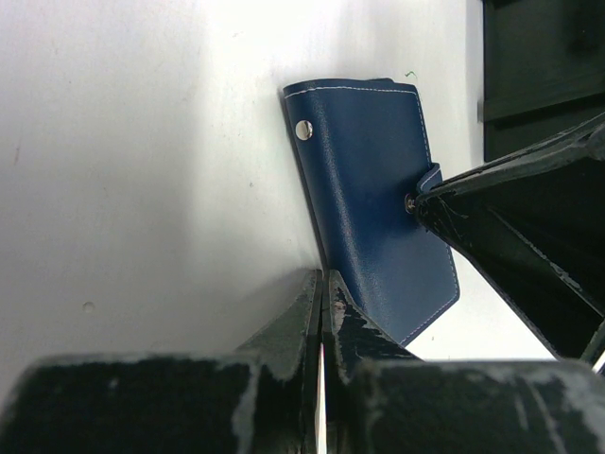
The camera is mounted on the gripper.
[request] What's the camera's distance to the spot at (4,288) in metres?
[reply] approximately 0.092 m
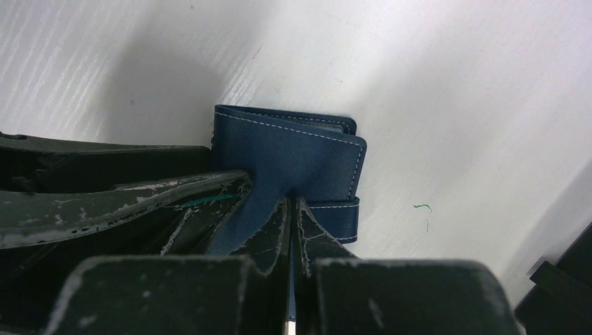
[request] What's the camera's distance to the spot at (100,197) in metres?
[reply] approximately 0.089 m
